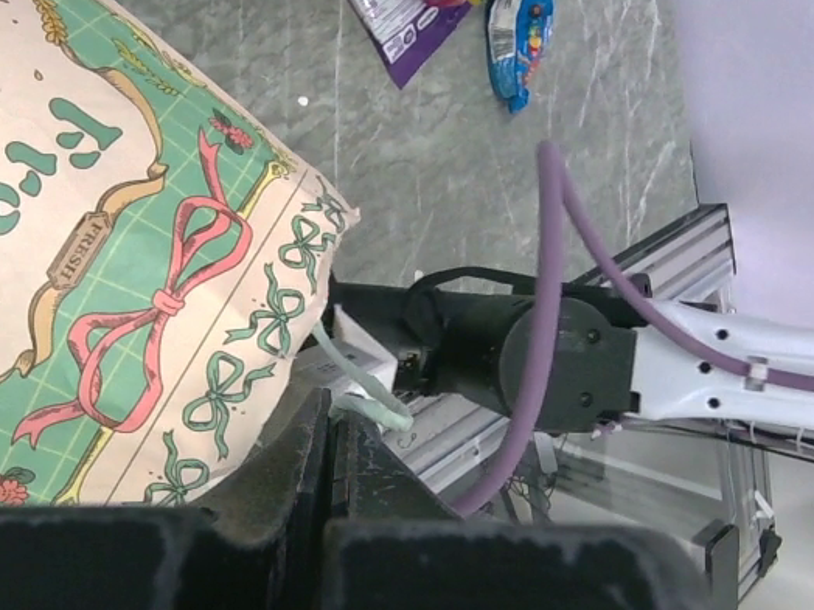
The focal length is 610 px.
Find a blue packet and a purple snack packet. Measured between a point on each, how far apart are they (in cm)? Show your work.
Blue packet: at (519, 13), depth: about 48.9 cm
Purple snack packet: at (406, 28), depth: about 44.6 cm
Difference in the image plane: about 10.1 cm
Depth difference = 48.9 - 44.6 = 4.3 cm
Straight-line distance = sqrt(difference in the image plane^2 + depth difference^2) = sqrt(10.1^2 + 4.3^2) = 11.0 cm
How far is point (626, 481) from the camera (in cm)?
113.5
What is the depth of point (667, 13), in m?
0.650
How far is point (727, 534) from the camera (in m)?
0.818
